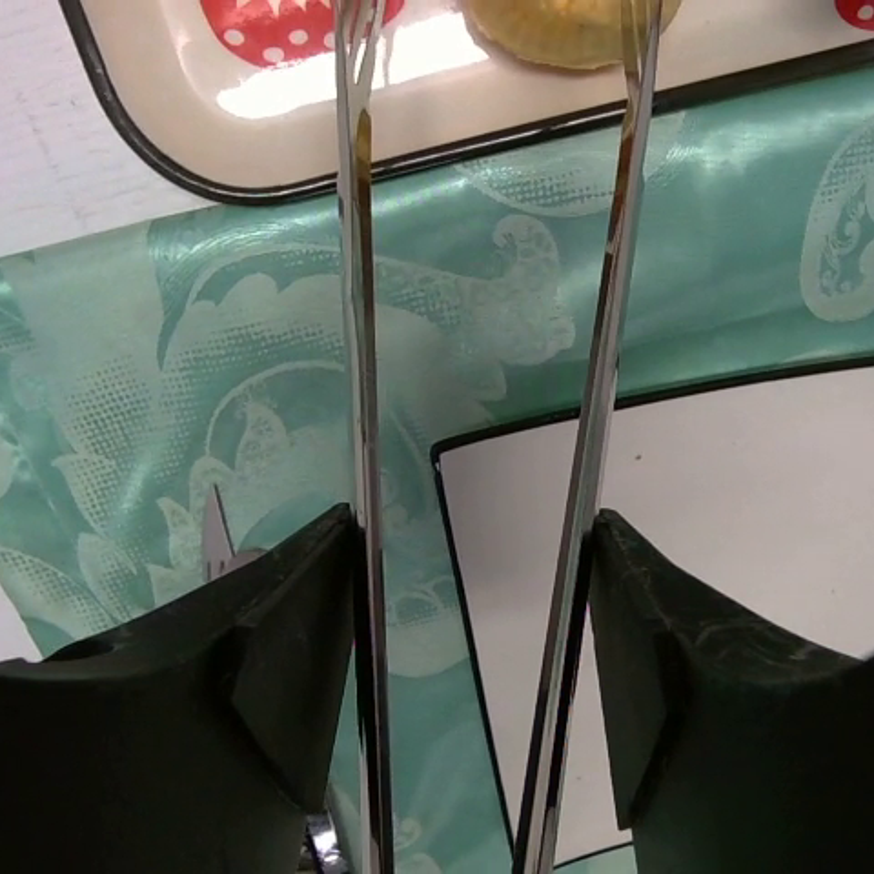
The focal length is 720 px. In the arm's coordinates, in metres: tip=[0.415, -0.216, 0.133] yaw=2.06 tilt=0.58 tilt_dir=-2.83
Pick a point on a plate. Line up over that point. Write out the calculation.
Plate: pixel (215, 86)
Going straight down, the gripper lands at: (451, 393)
Gap right in the image: about -0.069 m
Gap up in the image: about 0.099 m
Image right, in the arm's axes = (cos(yaw), sin(yaw)) = (cos(2.06), sin(2.06)) = (-0.470, 0.883)
Image up, in the arm's axes = (-sin(yaw), cos(yaw)) = (-0.883, -0.470)
Move = gap right * image right + gap up * image up = -0.069 * (-0.470, 0.883) + 0.099 * (-0.883, -0.470) = (-0.055, -0.107) m
New position = tip + move = (0.415, -0.216) + (-0.055, -0.107) = (0.360, -0.323) m
Length of the move = sqrt((-0.055)^2 + (-0.107)^2) = 0.120 m
Already lined up (within 0.02 m)? 0.120 >= 0.02, so no
